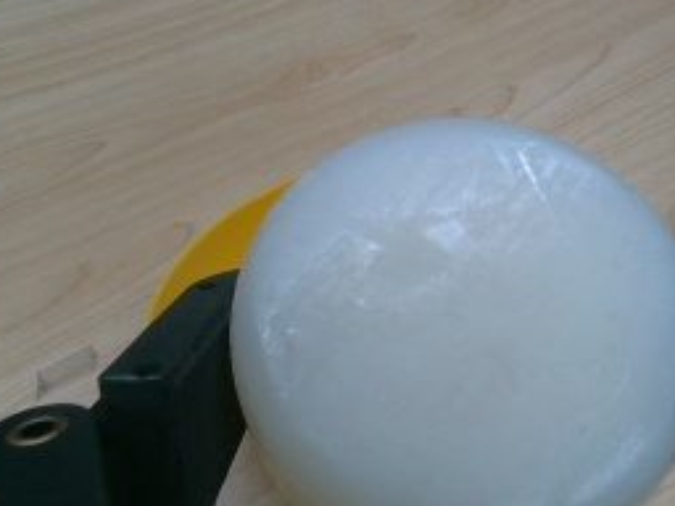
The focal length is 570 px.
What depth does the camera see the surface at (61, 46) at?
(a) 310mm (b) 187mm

(a) 310mm

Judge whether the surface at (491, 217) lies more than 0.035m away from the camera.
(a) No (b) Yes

(b) Yes

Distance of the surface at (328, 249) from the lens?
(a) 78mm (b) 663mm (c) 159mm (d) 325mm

(a) 78mm

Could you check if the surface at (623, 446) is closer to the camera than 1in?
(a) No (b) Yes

(a) No

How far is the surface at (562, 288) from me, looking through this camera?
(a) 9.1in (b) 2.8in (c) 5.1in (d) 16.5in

(b) 2.8in

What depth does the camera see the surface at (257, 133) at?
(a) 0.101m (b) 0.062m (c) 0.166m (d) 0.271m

(d) 0.271m

